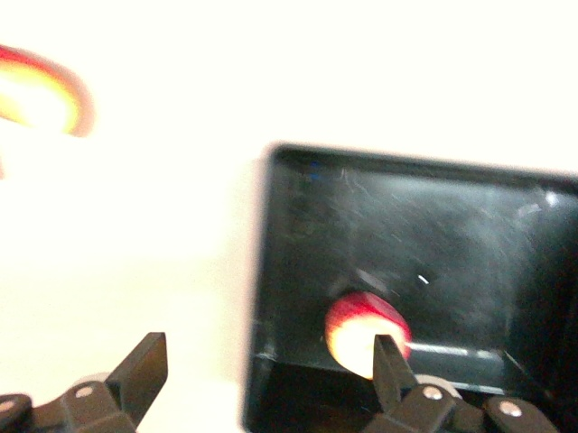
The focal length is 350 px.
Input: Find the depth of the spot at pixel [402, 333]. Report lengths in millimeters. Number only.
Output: 299
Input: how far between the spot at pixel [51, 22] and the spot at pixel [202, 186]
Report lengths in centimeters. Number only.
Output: 21.8
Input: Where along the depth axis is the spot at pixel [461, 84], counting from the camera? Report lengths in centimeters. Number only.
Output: 32.3
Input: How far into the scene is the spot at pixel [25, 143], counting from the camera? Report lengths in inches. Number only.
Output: 14.4
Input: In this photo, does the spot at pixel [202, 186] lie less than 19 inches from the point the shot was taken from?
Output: Yes.
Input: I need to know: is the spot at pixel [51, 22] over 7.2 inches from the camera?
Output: Yes.
